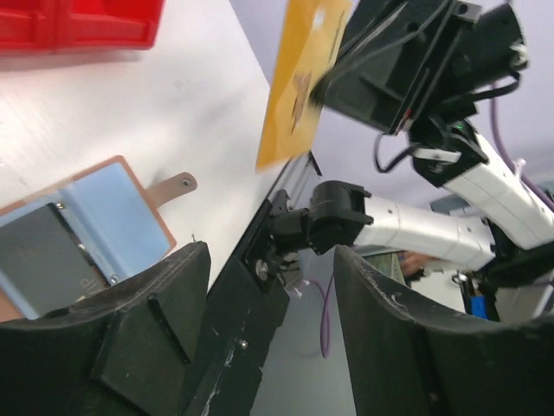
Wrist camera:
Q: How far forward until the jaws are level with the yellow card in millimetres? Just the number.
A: 84
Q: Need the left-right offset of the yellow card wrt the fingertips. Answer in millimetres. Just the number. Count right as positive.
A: +19
